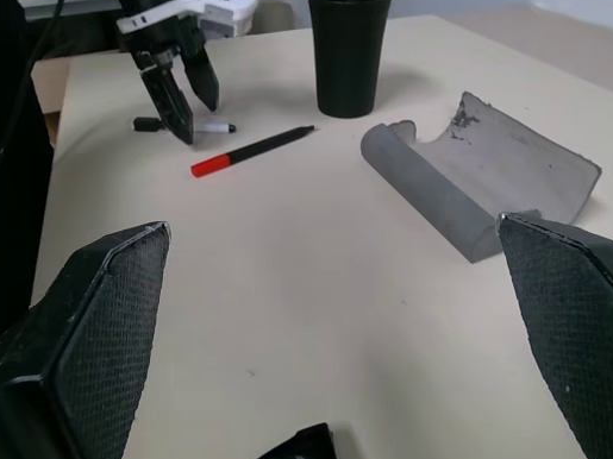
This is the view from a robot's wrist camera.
### Estimate the distance from the camera to the spot at pixel (111, 353).
A) 0.069 m
B) 0.217 m
C) 0.123 m
D) 0.039 m
A)

### Estimate the distance from the camera to the spot at pixel (451, 346).
A) 0.527 m
B) 0.256 m
C) 1.084 m
D) 0.125 m
B)

### Estimate the distance from the camera to the spot at pixel (279, 353).
A) 0.063 m
B) 0.255 m
C) 0.032 m
D) 0.127 m
B)

